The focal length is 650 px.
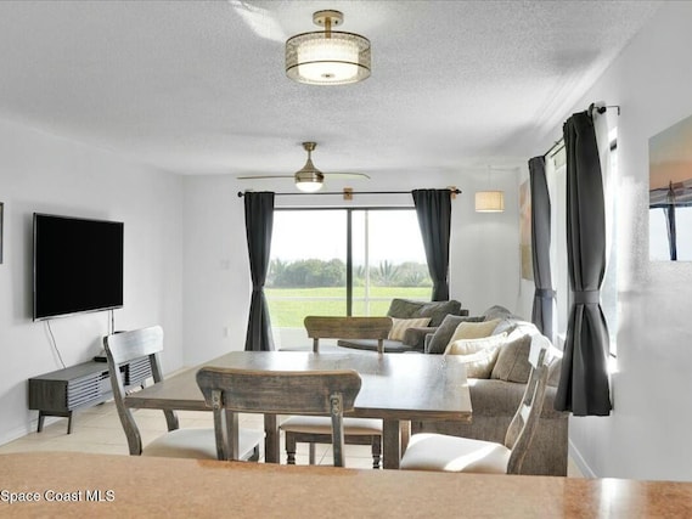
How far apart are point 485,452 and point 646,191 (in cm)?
147

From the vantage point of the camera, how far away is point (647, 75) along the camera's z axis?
3.07 metres

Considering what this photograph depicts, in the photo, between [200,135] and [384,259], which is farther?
[384,259]

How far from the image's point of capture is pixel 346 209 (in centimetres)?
823

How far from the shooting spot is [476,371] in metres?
4.11

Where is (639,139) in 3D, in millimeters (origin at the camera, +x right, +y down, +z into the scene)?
(1436, -590, 3212)

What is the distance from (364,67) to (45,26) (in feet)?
5.04

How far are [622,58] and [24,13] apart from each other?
295 centimetres

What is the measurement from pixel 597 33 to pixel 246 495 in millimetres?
2977

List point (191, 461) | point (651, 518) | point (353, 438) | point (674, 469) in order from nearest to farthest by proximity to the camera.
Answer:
point (651, 518) → point (191, 461) → point (674, 469) → point (353, 438)

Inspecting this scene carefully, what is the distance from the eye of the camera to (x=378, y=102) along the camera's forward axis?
178 inches

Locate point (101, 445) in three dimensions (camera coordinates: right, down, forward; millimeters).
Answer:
(-1843, 1403, 4903)

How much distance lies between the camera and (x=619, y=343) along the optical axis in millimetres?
3513

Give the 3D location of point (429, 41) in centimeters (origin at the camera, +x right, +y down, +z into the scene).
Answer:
(42, -109, 328)

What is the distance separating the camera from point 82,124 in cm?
524

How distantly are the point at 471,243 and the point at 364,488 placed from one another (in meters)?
7.18

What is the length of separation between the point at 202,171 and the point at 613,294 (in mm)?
5459

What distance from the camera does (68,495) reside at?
1015 mm

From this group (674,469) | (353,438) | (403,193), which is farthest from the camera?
(403,193)

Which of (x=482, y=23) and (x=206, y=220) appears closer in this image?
(x=482, y=23)

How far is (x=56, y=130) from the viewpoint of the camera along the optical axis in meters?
5.48

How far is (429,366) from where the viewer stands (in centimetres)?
321

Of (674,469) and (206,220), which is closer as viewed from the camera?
(674,469)
